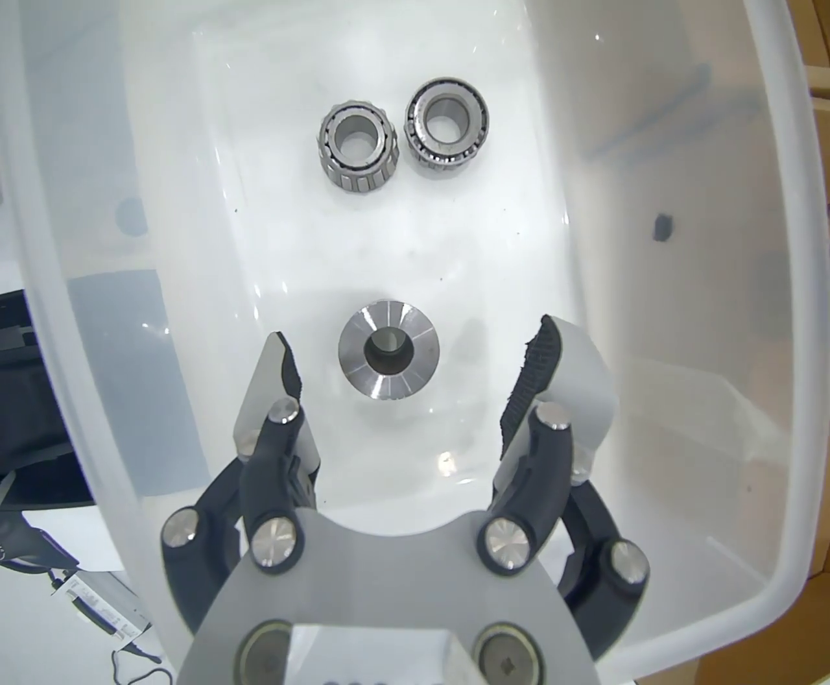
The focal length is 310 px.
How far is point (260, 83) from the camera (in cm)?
14.6
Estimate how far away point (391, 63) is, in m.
0.147
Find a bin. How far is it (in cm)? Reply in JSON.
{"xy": [640, 193], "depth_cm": 11.4}
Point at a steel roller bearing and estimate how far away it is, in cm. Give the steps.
Position in the image: (353, 120)
Edge pixels: (319, 152), (397, 140)
Span in the image = sqrt((397 - 319)^2 + (152 - 140)^2) = 79 px
Real span ≈ 3.6 cm
Distance from the camera = focal length * real span / span in the image = 310 * 3.6 / 79 = 14.1 cm
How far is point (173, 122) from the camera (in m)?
0.147
